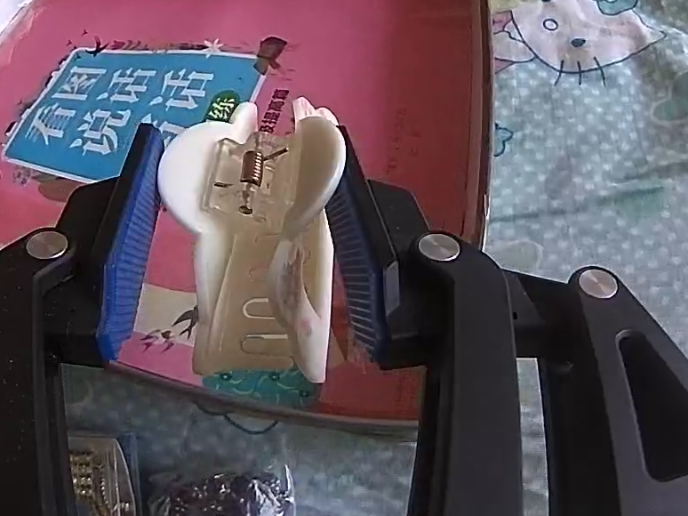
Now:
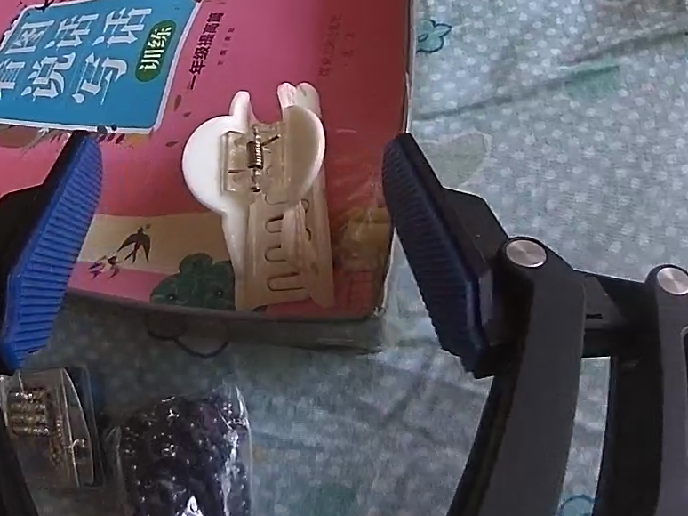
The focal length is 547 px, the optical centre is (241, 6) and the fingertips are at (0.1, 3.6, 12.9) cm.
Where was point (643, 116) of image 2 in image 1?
[680, 237]
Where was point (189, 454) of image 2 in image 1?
out of view
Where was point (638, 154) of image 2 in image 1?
[671, 273]
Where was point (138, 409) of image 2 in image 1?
[189, 483]
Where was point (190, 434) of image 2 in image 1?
[240, 508]
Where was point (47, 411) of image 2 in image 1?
[93, 474]
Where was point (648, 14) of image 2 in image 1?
out of view
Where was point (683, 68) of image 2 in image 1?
out of view
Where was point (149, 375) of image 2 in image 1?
[195, 445]
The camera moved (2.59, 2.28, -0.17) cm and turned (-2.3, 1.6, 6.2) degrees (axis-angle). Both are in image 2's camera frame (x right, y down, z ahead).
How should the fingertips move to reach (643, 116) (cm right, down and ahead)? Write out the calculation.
Match in image 1: (680, 237)
Lens distortion: too large to triangulate
Estimated depth ≈ 14.0 cm
Right of the camera ≈ 13.1 cm
Down from the camera ≈ 3.6 cm
Offset = (right, down, depth) − fingertips = (13.1, 3.6, 14.0) − (0.1, 3.6, 12.9) = (13.0, 0.0, 1.1) cm
Is that point where the fingertips would close? no
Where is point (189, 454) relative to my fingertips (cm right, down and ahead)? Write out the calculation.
Match in image 1: out of view, so can't triangulate
Estimated depth ≈ 10.9 cm
Right of the camera ≈ -1.4 cm
Down from the camera ≈ 12.0 cm
Offset = (right, down, depth) − fingertips = (-1.4, 12.0, 10.9) − (0.1, 3.6, 12.9) = (-1.5, 8.4, -2.0) cm
Is that point where the fingertips would close? no
